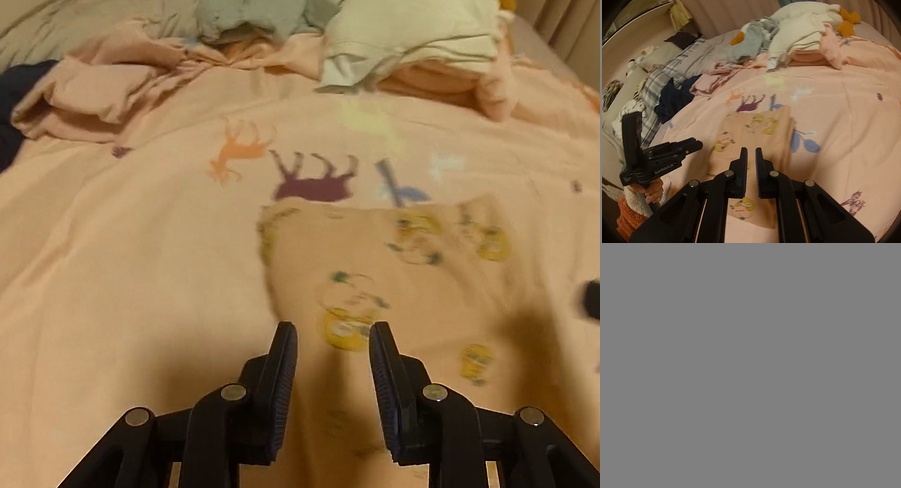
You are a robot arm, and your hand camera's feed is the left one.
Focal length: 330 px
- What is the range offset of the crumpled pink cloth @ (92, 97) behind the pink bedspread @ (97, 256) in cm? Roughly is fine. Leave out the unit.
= 5
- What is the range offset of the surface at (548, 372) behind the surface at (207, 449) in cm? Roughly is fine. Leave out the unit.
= 14
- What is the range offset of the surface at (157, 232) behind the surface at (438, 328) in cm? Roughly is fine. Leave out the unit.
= 4
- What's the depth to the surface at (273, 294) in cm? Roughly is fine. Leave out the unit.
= 21
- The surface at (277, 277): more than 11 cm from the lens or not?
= Yes
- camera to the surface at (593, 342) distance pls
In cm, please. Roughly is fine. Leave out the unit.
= 22
